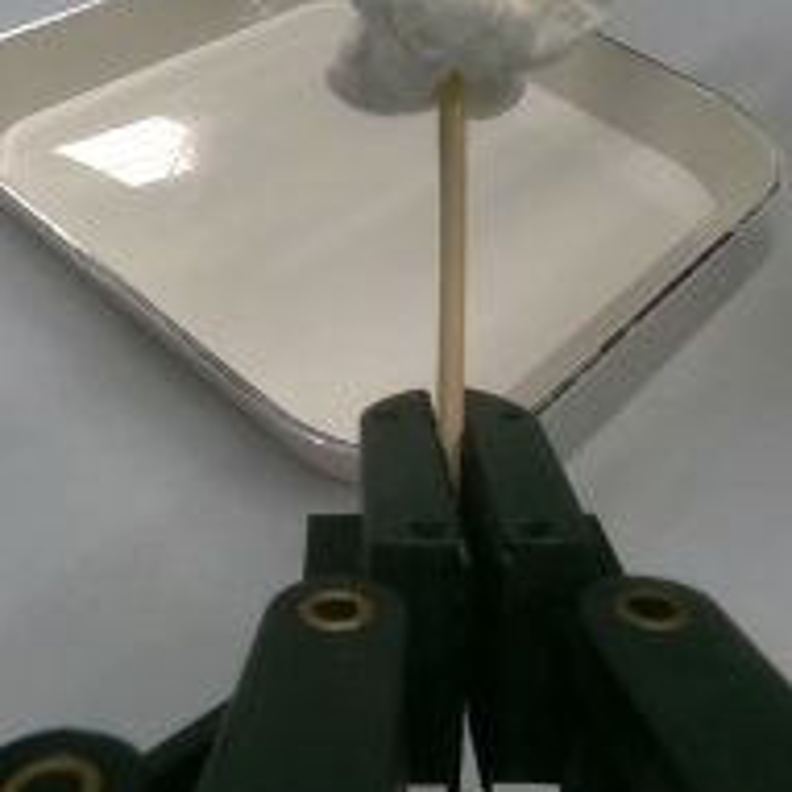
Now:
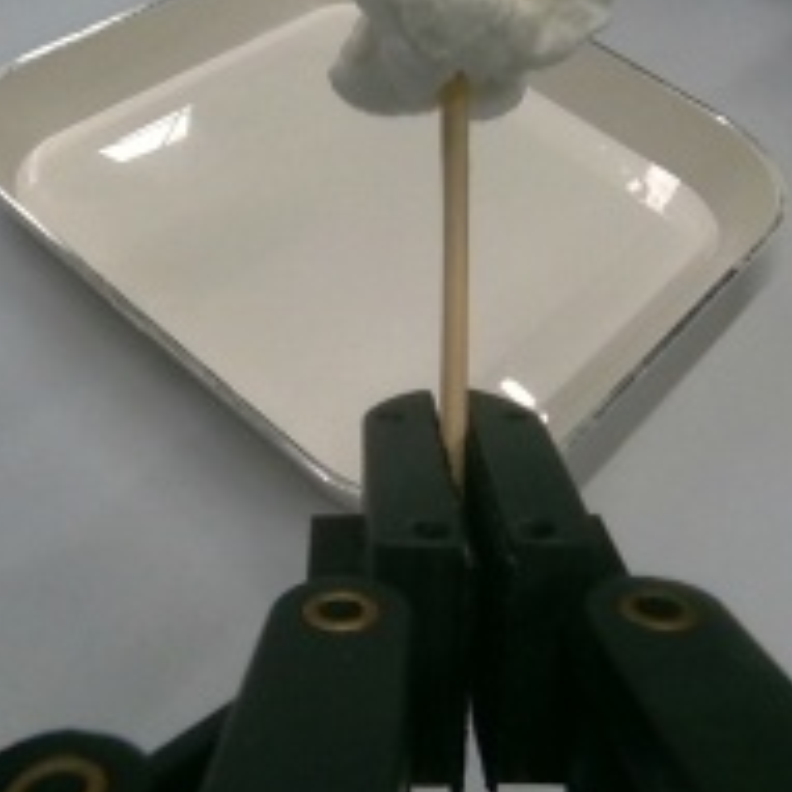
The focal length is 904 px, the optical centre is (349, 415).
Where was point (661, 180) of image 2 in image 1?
[653, 157]
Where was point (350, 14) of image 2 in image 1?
[346, 11]
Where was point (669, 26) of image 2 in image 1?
[658, 15]
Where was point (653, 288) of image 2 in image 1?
[647, 257]
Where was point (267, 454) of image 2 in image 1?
[249, 419]
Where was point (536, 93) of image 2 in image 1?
[525, 75]
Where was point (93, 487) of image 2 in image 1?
[67, 452]
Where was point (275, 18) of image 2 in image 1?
[261, 6]
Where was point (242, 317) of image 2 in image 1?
[225, 286]
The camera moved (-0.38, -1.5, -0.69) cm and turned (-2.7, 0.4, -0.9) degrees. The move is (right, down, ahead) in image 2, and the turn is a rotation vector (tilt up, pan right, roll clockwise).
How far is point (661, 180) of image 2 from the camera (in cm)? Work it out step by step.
Same point in image 1: (653, 157)
Lens distortion: small
Without the rotation = (653, 157) rotated by (2.7, -0.4, 0.9) degrees = (655, 116)
Parallax in y = 116 - 180 = -64 px
Pixels from centre = 116 - 415 = -299 px
Depth = (focal length · move down - pixels from centre · move ahead) / parallax = (904 · (-1.5) - (-299) · (-0.69)) / (-64) = (-1356 - 206.31) / (-64) = -1562.31 / (-64) = 24.4 cm
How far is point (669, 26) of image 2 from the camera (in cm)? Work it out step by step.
Same point in image 1: (658, 15)
Lens distortion: small
Without the rotation = (658, 15) rotated by (2.7, -0.4, 0.9) degrees = (664, -31)
Parallax in y = -31 - 26 = -57 px
Pixels from centre = -31 - 415 = -446 px
Depth = (focal length · move down - pixels from centre · move ahead) / parallax = (904 · (-1.5) - (-446) · (-0.69)) / (-57) = (-1356 - 307.74) / (-57) = -1663.74 / (-57) = 29.2 cm
